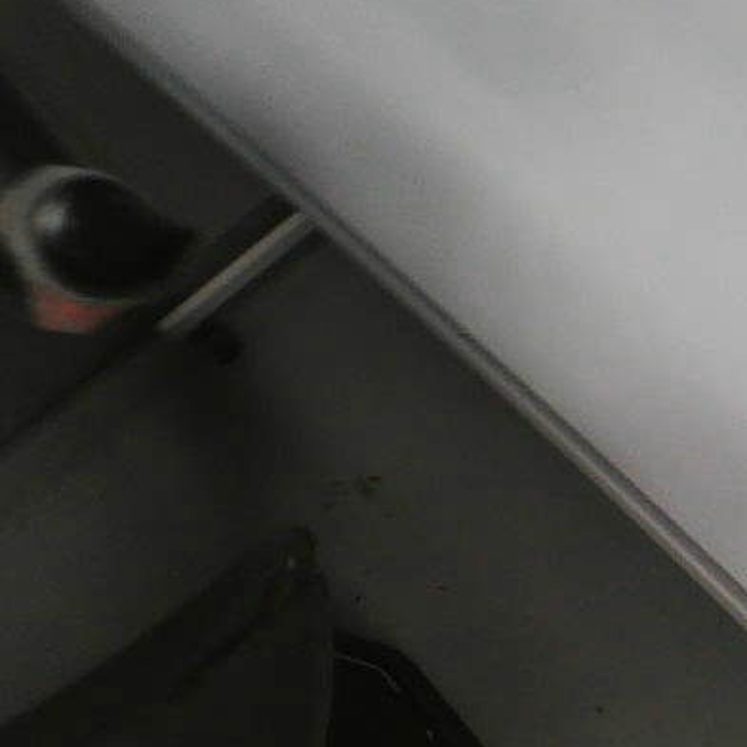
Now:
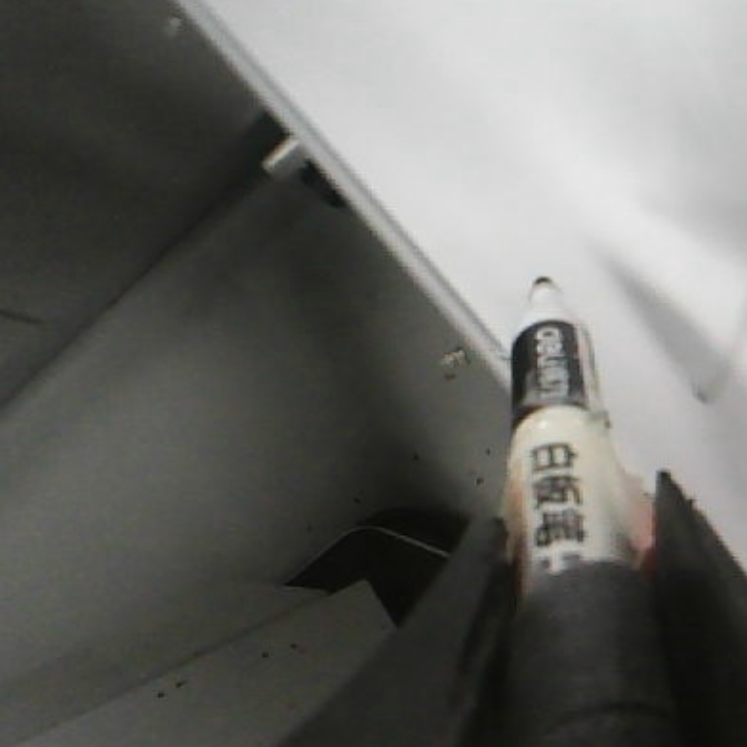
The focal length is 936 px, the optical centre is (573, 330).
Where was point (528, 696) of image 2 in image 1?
on the gripper
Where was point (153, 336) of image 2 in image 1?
[27, 489]
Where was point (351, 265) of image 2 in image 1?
[235, 419]
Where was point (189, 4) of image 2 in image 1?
[234, 141]
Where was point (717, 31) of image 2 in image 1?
[614, 114]
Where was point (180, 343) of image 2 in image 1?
[55, 496]
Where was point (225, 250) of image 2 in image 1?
[110, 408]
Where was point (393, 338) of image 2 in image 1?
[273, 483]
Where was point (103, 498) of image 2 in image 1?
out of view
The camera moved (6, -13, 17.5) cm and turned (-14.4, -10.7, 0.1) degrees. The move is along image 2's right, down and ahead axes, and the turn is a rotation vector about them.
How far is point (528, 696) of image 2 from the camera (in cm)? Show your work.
Same point in image 1: it moves with the camera, so can't triangulate
Depth by eye ~ 7.5 cm
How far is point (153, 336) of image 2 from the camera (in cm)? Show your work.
Same point in image 1: (27, 489)
Lens distortion: small
Without the rotation = (27, 489) rotated by (14.4, 10.7, -0.1) degrees = (245, 249)
Shift in x = 245 - 153 = 92 px
Pixels from centre = 245 - 573 = -328 px
Depth = (focal length * move right - pixels from centre * move ahead) / shift = (936 * 6 - (-328) * 17.5) / 92 = (5616 - (-5740)) / 92 = 11356 / 92 = 123.4 cm
